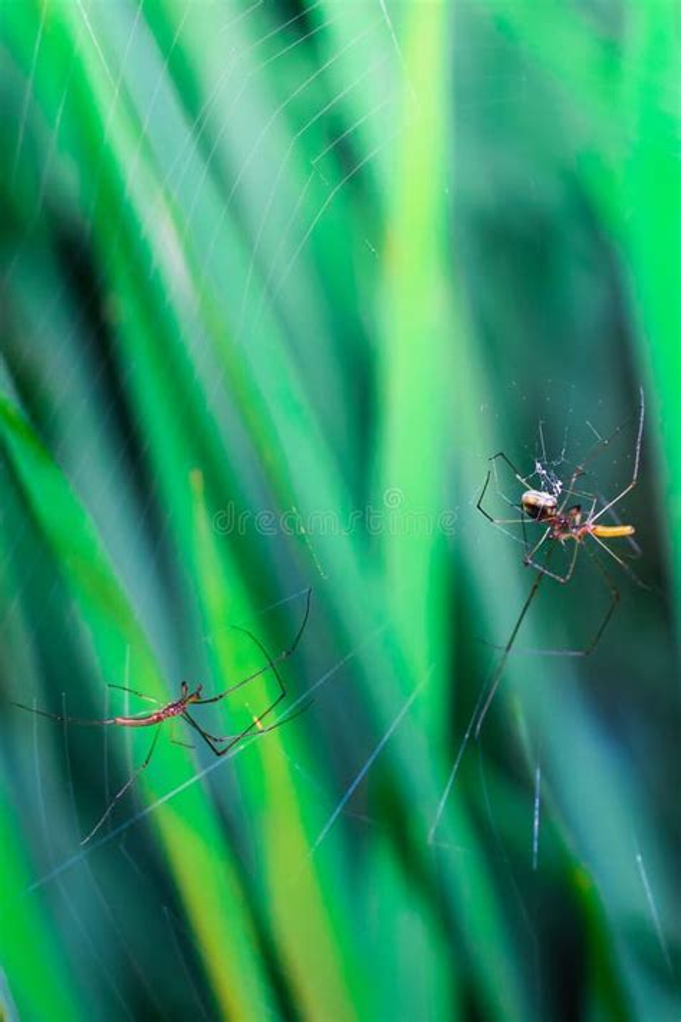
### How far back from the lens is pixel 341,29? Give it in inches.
4.1in

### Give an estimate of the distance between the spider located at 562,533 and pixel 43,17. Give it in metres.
0.078m

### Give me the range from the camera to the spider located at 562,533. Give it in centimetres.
10.2cm

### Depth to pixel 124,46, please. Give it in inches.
4.2in

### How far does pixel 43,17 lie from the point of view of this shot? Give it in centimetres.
10.9cm

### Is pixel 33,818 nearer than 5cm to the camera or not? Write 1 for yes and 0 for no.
0

